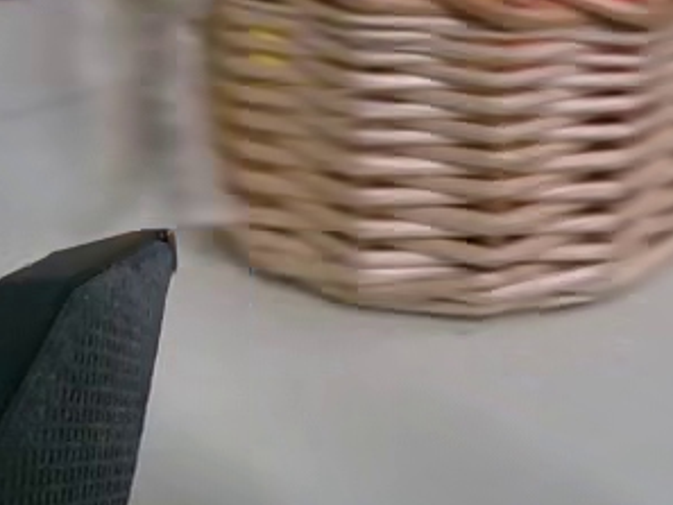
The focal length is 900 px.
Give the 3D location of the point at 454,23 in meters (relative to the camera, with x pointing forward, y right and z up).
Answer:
(0.191, 0.026, 0.050)

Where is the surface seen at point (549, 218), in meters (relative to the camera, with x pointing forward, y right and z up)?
(0.223, 0.054, 0.009)

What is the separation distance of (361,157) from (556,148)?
47mm

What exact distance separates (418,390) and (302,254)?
1.89 inches

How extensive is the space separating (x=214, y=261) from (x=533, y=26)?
0.120 m

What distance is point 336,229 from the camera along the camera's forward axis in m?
0.229

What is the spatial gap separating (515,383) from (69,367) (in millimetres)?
162

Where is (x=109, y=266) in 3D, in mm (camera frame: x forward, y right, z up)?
(85, -21, -1)

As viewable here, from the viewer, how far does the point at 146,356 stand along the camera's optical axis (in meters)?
0.096

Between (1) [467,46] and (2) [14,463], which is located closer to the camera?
(2) [14,463]

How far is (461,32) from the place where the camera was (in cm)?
19.1

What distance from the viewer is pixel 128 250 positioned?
93 millimetres

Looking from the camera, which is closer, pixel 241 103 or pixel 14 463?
pixel 14 463

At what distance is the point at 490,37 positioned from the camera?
7.51 inches

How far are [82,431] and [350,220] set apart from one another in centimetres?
15.2

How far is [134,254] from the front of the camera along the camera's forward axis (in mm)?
92

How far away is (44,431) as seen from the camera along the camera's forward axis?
0.231 feet

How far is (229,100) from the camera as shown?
0.222 metres

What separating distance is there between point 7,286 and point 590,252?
180 millimetres

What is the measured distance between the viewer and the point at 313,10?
7.73 inches

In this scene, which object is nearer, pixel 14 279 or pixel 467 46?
pixel 14 279
